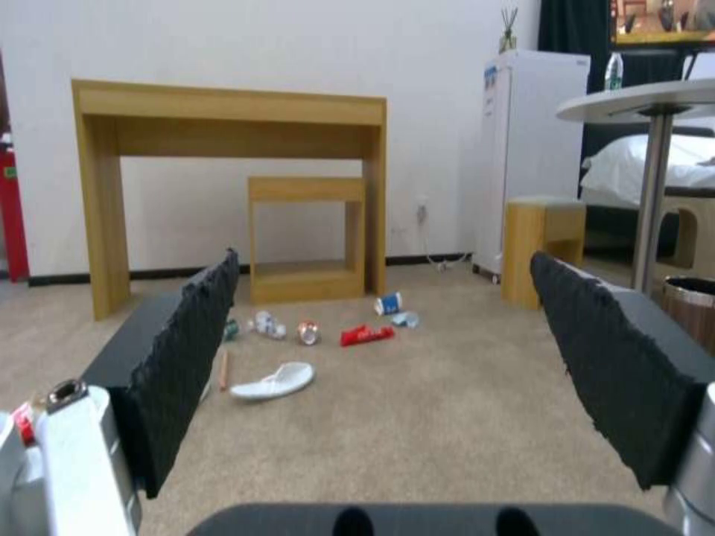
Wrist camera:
**Could you estimate how far point column 37, row 120 is from the camera? Report lengths in m. No need to be exact.**
About 1.9 m from the camera.

**Point column 57, row 324 is less than 1.2 m from camera, true? Reply YES or NO.**
NO

**Point column 620, row 203 and point column 572, row 222: which is further from the camera?**
My answer is point column 620, row 203.

**Report the point-to-point distance between point column 269, row 100 and point column 529, row 109. Report lengths in m. No need to be exact.**
Around 1.5 m.

**Assess if point column 529, row 109 is at a larger distance from the camera than point column 269, row 100. Reply YES or NO.**
YES

**Q: distance between point column 37, row 120 and point column 620, row 203? Report lengths in m. No need to be exact.**
Just about 3.7 m.

**For this image, determine the depth of point column 482, row 227. Report lengths in m. No need to be exact.**
It's roughly 2.3 m from the lens.

